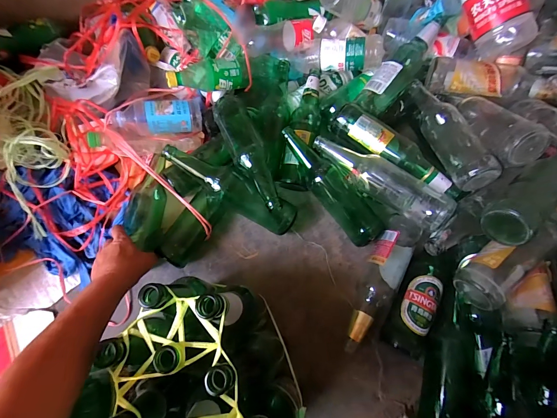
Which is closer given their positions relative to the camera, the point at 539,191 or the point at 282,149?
the point at 539,191

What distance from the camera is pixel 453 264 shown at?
20.35 inches

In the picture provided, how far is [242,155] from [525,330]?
0.517 m

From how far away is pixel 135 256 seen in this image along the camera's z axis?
0.456 m

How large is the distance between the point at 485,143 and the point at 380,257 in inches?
10.94

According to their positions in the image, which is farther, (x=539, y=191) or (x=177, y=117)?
(x=177, y=117)

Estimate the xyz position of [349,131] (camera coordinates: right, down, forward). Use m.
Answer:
(0.132, -0.145, 0.539)

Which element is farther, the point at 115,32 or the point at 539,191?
the point at 115,32

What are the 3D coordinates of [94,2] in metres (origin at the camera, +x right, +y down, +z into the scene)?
(-0.428, -0.478, 0.670)

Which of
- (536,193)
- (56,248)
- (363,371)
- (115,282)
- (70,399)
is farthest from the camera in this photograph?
(56,248)

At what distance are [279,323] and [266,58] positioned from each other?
0.567 metres

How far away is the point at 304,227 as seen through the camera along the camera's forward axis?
1.937 feet

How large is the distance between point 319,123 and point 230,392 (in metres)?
0.509

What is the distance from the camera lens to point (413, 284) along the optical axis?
19.14 inches

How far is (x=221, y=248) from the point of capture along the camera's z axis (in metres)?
0.582

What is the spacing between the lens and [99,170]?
605 millimetres

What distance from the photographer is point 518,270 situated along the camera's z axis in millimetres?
441

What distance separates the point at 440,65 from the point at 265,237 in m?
0.489

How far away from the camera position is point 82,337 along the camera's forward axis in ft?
0.975

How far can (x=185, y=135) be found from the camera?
24.24 inches

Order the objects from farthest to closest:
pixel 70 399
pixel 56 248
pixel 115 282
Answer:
pixel 56 248 → pixel 115 282 → pixel 70 399

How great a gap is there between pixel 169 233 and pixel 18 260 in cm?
31.1

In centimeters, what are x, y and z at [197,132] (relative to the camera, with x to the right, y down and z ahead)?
(-17.6, -16.7, 62.8)
